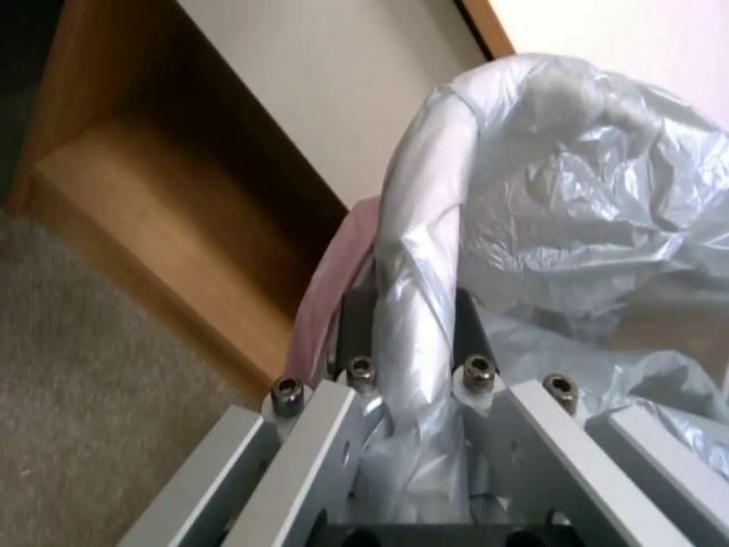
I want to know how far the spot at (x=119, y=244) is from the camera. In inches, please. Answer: 15.3 inches
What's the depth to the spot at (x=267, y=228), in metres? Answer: 0.564 metres
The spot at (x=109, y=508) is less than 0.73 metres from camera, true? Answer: yes
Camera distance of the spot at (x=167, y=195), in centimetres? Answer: 45.3 centimetres
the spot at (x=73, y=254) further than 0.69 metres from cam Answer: no
